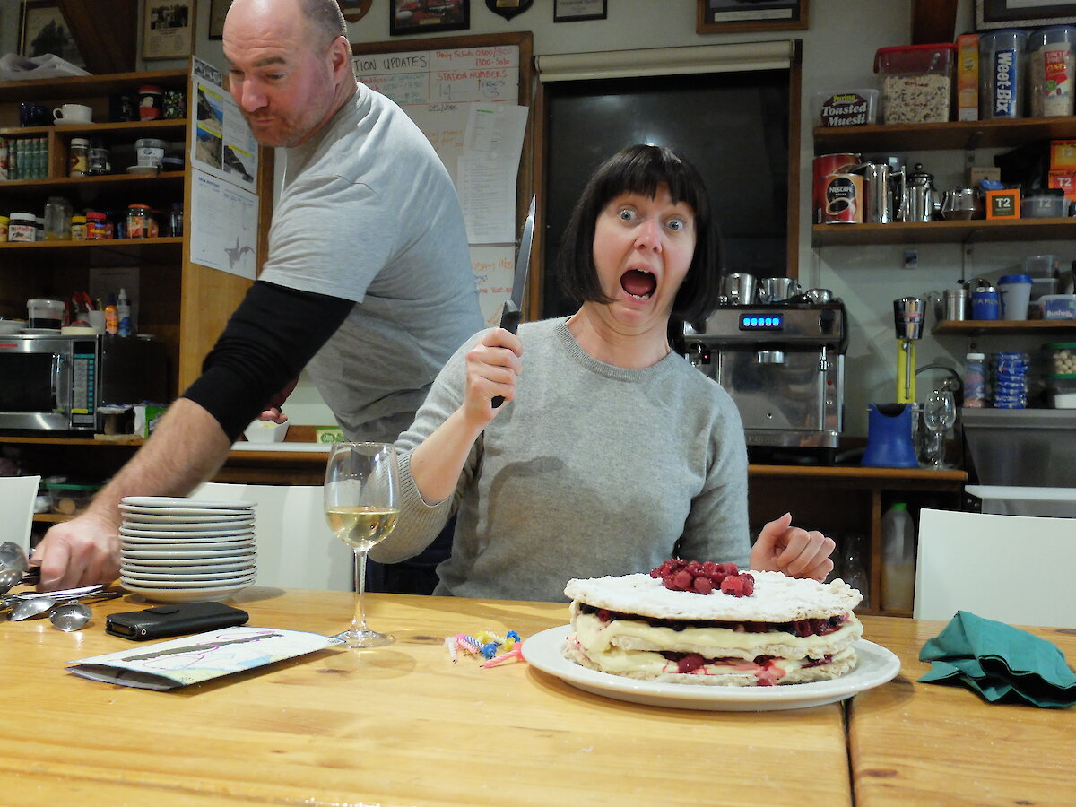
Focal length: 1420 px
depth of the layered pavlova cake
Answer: 1.26 m
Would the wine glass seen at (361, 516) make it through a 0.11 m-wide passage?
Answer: yep
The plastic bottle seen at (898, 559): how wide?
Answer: 0.08 m
